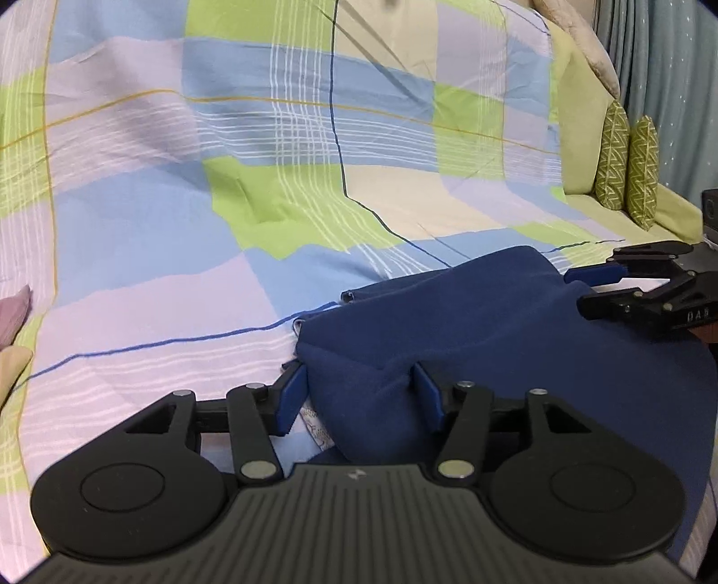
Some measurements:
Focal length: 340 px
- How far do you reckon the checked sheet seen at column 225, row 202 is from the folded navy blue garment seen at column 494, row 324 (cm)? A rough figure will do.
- Approximately 26 centimeters.
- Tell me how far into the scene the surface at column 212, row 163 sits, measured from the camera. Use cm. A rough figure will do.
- Approximately 29 centimeters.
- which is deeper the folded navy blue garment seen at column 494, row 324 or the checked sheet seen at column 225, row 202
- The checked sheet.
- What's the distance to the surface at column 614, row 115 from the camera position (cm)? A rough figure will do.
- Approximately 75 centimeters.
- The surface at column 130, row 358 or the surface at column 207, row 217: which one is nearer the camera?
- The surface at column 130, row 358.
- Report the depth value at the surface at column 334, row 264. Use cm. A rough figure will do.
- Approximately 27 centimeters.
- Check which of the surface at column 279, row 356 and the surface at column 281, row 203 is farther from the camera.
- The surface at column 281, row 203.
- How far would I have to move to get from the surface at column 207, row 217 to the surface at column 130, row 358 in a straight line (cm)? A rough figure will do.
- Approximately 17 centimeters.
